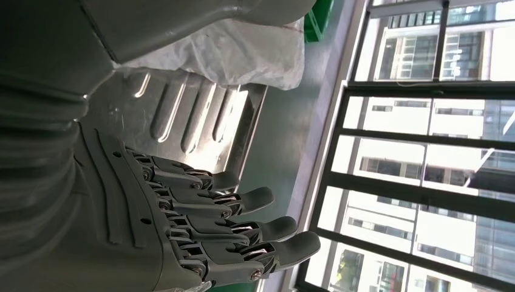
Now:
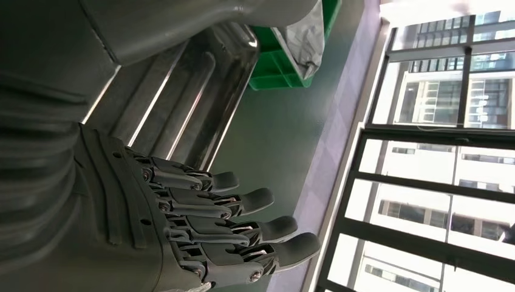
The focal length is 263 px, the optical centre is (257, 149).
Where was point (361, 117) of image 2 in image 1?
[344, 75]
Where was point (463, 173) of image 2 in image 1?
[436, 127]
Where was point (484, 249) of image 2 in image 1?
[453, 190]
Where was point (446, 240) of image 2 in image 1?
[420, 184]
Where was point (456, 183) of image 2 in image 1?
[430, 134]
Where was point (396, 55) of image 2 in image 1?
[377, 10]
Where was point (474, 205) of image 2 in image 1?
[445, 155]
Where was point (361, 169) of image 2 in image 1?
[344, 125]
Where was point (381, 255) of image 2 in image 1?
[362, 204]
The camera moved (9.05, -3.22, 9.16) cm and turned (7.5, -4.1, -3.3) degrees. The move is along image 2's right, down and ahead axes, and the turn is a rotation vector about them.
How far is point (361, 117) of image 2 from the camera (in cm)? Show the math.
Match in image 1: (344, 75)
Lens distortion: small
Corrected for the turn = (344, 75) rotated by (-7.5, 4.1, 3.3) degrees = (366, 115)
Shift in x = 366 - 361 = 5 px, too small to triangulate
Estimated depth ≈ 298.9 cm
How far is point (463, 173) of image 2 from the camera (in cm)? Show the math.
Match in image 1: (436, 127)
Lens distortion: small
Corrected for the turn = (436, 127) rotated by (-7.5, 4.1, 3.3) degrees = (465, 173)
Shift in x = 465 - 463 = 2 px, too small to triangulate
Estimated depth ≈ 248.8 cm
